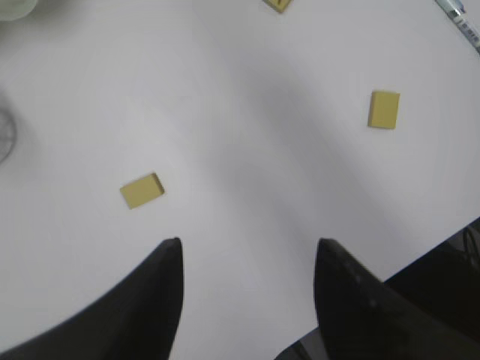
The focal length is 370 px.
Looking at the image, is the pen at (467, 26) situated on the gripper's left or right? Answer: Right
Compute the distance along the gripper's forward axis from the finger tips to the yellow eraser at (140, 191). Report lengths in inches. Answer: 7.8 in
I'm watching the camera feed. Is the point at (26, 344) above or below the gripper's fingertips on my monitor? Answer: Below
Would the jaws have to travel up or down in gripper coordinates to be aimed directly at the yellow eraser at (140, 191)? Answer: Down
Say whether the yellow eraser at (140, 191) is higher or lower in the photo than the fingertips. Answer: Higher
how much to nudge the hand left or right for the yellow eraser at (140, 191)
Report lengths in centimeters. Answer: Left: 9.2 cm
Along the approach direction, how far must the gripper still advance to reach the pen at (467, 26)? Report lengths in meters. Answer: 0.249 m
